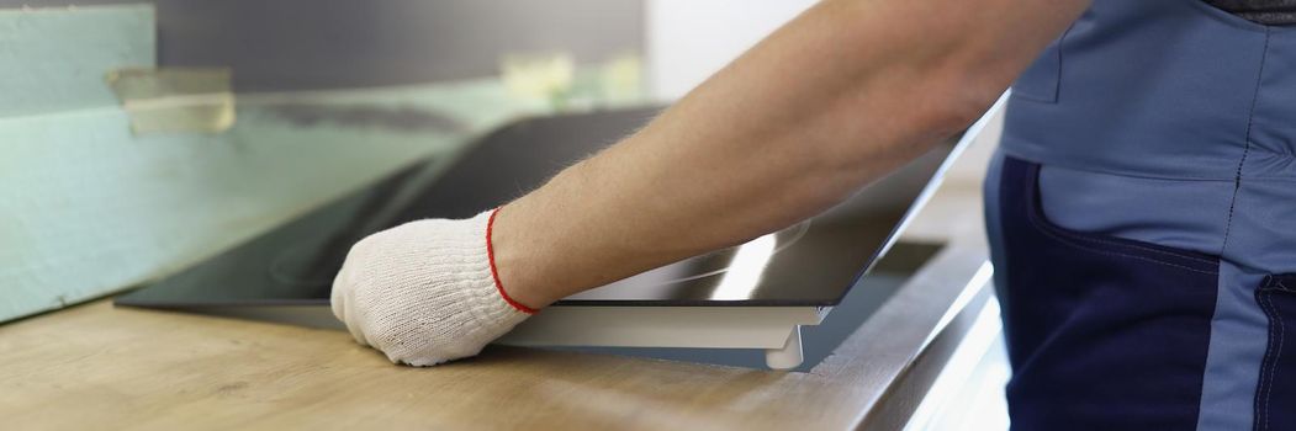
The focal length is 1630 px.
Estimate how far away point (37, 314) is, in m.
1.25
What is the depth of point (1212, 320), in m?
1.06
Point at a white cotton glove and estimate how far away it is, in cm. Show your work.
Position in the image: (426, 292)
Endpoints: (334, 294), (532, 309)
Size in pixels = √((532 − 334)² + (309 − 294)²) = 199 px
True size ≈ 13.0 cm
Depth = focal length × true size / size in pixels = 1630 × 13.0 / 199 = 106.5 cm
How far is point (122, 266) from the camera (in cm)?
132.5
